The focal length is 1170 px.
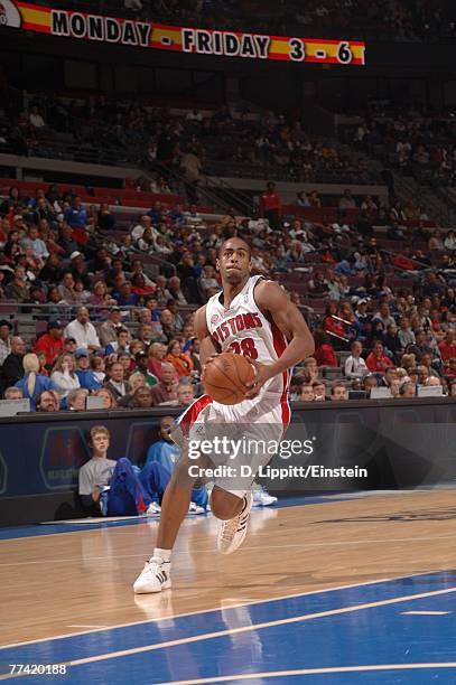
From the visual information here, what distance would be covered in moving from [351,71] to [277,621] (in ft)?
113

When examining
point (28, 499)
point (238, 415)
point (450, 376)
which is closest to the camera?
point (238, 415)

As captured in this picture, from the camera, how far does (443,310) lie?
24172mm

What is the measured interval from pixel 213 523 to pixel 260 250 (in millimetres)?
13918

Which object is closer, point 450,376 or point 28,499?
point 28,499

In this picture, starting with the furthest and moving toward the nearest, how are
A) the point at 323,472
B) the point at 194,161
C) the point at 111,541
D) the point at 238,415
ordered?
the point at 194,161 → the point at 323,472 → the point at 111,541 → the point at 238,415

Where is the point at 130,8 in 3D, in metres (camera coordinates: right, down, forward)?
(-2.59, -8.88, 31.17)

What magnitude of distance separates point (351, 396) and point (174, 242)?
26.8 feet

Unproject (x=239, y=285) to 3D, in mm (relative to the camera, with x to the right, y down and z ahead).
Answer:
(74, -373, 7734)

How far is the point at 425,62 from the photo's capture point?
124 ft

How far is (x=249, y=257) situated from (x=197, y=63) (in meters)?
28.9

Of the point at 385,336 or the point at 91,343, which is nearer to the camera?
the point at 91,343

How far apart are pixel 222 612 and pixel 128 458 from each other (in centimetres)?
682

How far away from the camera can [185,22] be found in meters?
31.9

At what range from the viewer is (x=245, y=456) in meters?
7.56

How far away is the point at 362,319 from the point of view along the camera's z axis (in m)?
22.1

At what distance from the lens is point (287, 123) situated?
120 feet

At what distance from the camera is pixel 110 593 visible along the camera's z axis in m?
7.47

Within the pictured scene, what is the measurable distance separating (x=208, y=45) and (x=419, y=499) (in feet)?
62.5

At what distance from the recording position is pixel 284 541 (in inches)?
404

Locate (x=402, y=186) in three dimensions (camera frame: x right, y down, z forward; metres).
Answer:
(5.22, -4.67, 35.09)

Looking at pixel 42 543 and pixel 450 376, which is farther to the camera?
pixel 450 376

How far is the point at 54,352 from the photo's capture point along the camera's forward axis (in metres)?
16.0
